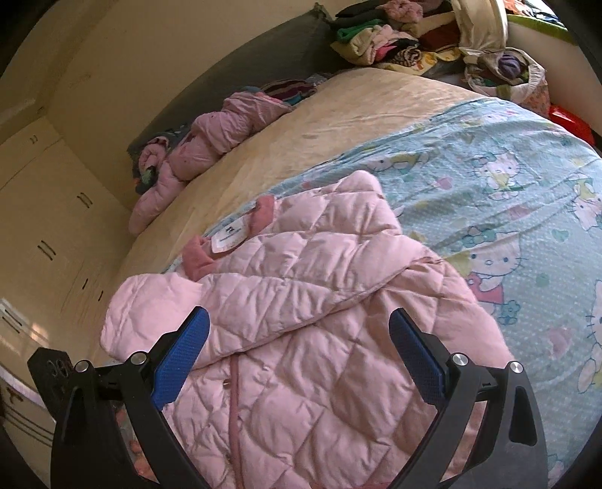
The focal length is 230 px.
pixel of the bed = x=338, y=123
